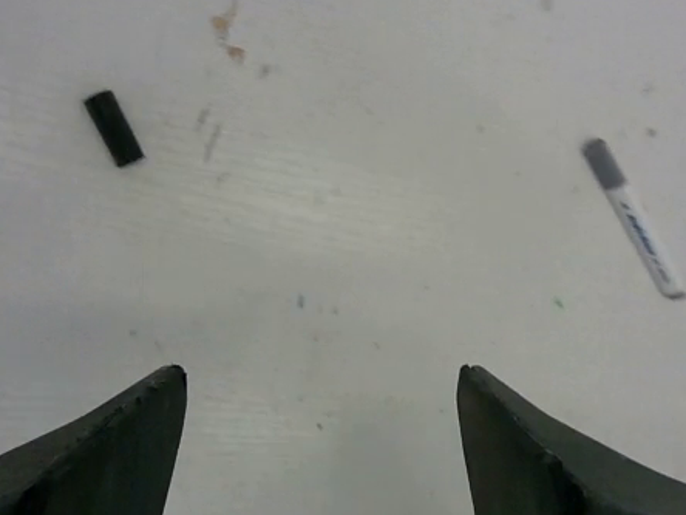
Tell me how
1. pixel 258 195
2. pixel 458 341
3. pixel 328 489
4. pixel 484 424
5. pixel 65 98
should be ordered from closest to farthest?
pixel 484 424 < pixel 65 98 < pixel 258 195 < pixel 328 489 < pixel 458 341

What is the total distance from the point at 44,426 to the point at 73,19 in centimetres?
17.0

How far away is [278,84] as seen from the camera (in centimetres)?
28.3

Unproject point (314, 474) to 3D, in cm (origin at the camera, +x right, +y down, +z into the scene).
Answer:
(-1.4, 11.0, 30.3)

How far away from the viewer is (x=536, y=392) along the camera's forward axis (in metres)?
0.353

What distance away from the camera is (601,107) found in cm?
35.7

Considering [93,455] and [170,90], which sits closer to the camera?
[93,455]

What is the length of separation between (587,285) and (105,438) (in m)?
0.324

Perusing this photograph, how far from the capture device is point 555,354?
0.356m

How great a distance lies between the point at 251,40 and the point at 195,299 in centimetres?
12.0

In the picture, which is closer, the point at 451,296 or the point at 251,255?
the point at 251,255

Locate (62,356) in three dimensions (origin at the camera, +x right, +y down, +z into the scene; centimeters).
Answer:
(-11.9, 4.2, 25.7)

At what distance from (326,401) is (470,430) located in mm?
180

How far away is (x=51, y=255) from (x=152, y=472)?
0.524 feet

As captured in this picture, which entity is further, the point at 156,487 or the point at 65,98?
the point at 65,98

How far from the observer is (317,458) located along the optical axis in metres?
0.303

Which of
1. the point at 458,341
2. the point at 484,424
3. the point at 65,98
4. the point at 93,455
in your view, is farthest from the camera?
the point at 458,341

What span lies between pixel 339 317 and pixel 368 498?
100 millimetres

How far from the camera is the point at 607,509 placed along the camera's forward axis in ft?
0.206

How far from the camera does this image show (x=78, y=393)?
0.260 meters

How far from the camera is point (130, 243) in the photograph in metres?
0.264

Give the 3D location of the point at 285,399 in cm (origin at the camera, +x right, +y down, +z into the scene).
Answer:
(-2.8, 7.0, 29.5)

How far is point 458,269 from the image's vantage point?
1.071ft
